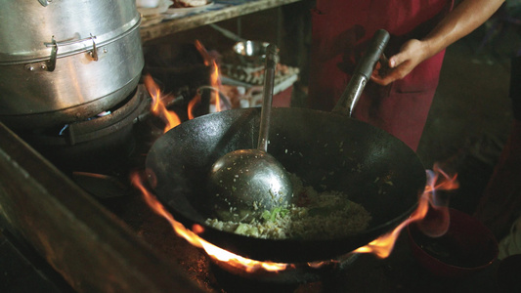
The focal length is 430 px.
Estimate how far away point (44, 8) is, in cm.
53.1
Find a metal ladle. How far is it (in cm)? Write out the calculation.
Pixel: (252, 167)
Opposite edges: (240, 216), (276, 46)
Apparent span = √((276 - 240)² + (216 - 46)²) = 174 px
True span ≈ 23.2 cm
Depth = focal length · true span / apparent span = 430 · 23.2 / 174 = 57.3 cm
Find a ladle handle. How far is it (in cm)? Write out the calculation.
Pixel: (267, 96)
Opposite edges: (262, 149), (272, 44)
Apparent span = √((272 - 262)² + (149 - 44)²) = 105 px
True span ≈ 15.5 cm
Depth = focal length · true span / apparent span = 430 · 15.5 / 105 = 63.5 cm
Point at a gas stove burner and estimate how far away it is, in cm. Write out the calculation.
Pixel: (283, 274)
Opposite edges: (217, 276), (356, 259)
Apparent span = √((356 - 217)² + (276 - 259)²) = 140 px
True span ≈ 18.3 cm
Depth = focal length · true span / apparent span = 430 · 18.3 / 140 = 56.2 cm
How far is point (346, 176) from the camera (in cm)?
65.7
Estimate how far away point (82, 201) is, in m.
0.40
